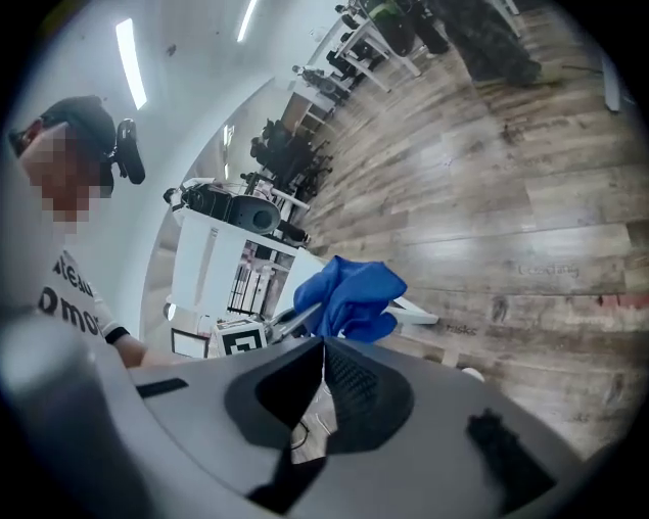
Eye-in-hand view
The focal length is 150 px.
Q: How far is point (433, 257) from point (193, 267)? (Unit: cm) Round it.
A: 88
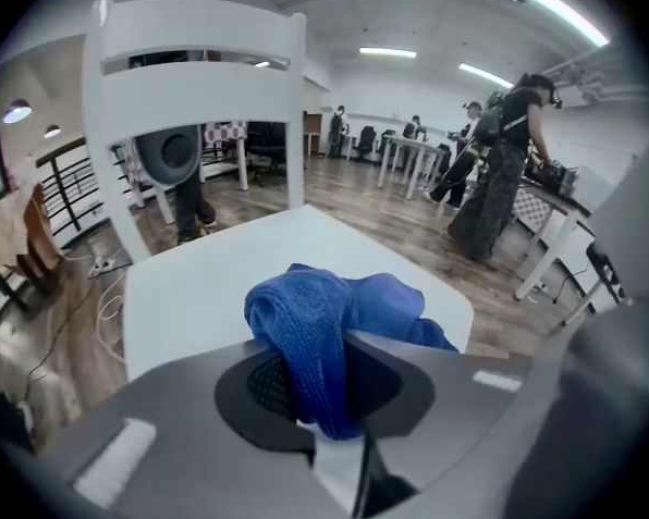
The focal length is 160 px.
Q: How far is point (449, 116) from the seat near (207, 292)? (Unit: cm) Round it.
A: 557
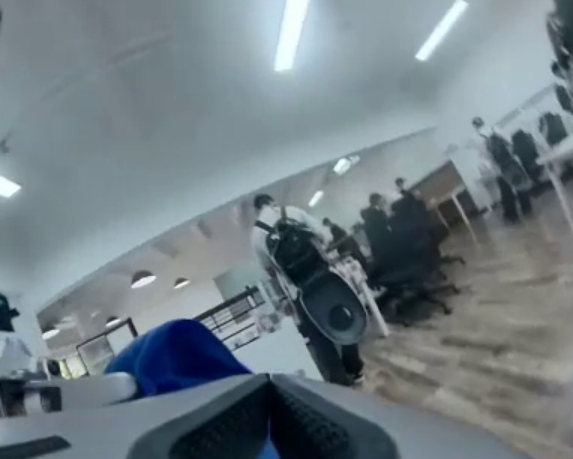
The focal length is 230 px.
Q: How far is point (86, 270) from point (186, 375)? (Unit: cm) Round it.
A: 336
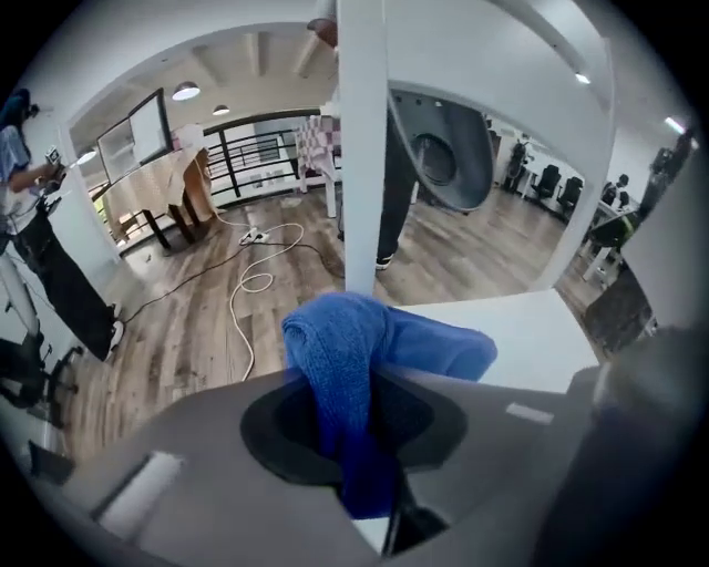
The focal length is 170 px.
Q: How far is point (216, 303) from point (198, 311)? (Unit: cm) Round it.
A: 10
